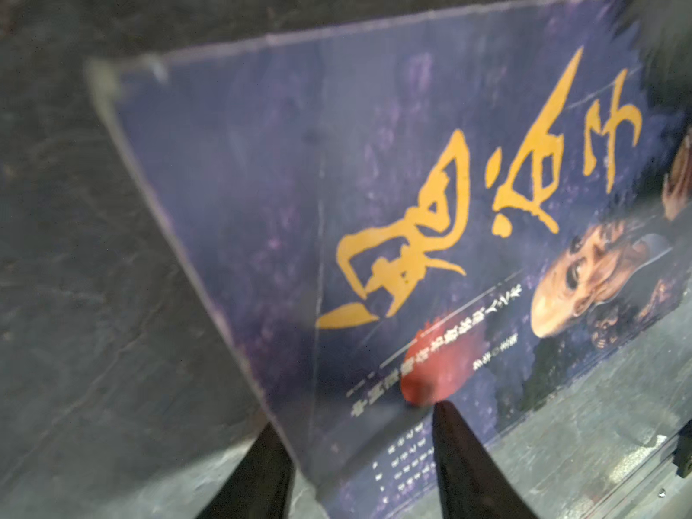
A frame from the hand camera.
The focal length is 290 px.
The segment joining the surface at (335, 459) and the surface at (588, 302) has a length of 4 inches.
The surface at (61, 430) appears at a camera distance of 3 inches.
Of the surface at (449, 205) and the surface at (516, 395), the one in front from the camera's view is the surface at (449, 205).
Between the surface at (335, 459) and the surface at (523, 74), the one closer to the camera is the surface at (523, 74).
